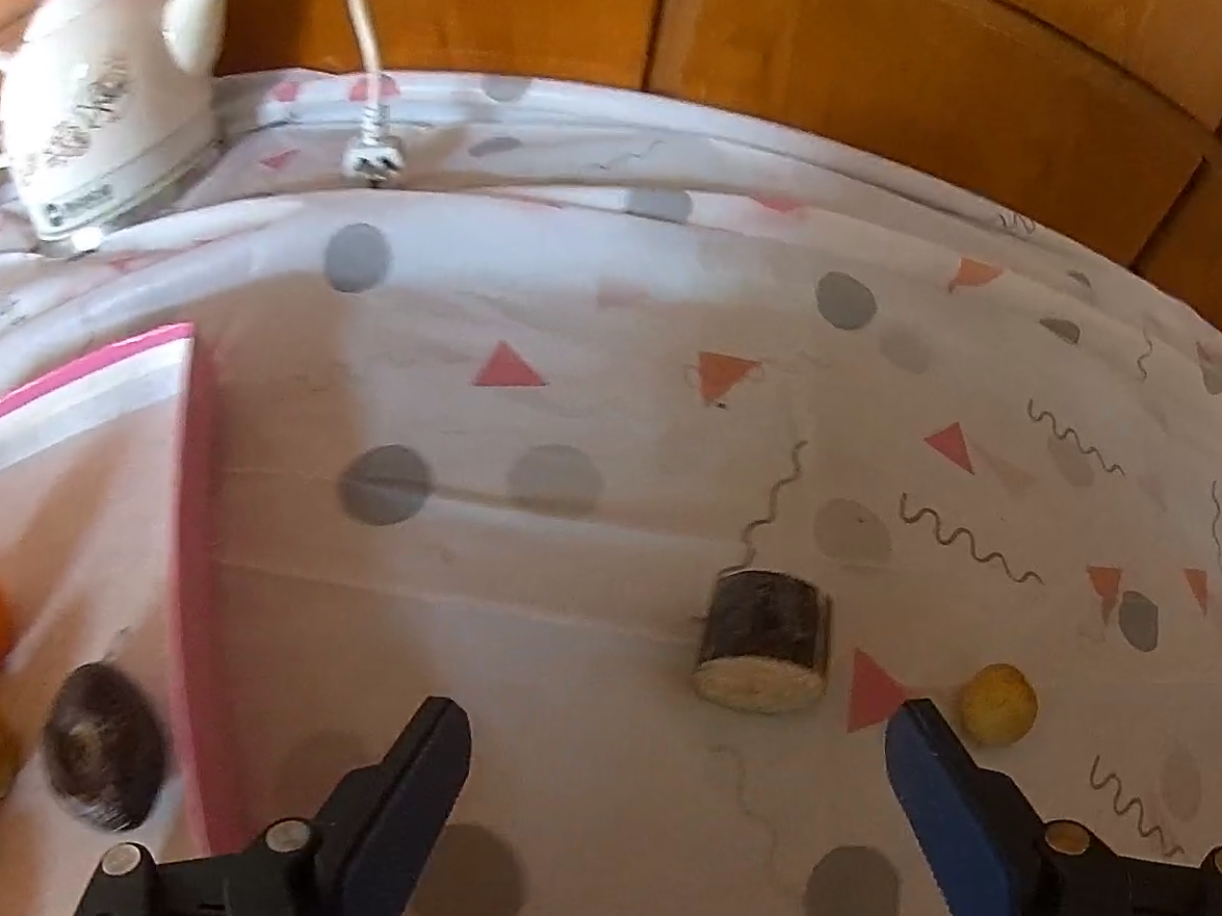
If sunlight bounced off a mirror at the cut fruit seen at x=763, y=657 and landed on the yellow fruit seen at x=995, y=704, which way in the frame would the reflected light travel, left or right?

right

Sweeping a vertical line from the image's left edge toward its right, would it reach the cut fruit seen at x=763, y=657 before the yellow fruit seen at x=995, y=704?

yes

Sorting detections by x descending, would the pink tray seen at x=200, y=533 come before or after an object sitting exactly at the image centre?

after

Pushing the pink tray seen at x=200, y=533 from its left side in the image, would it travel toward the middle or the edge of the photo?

the middle

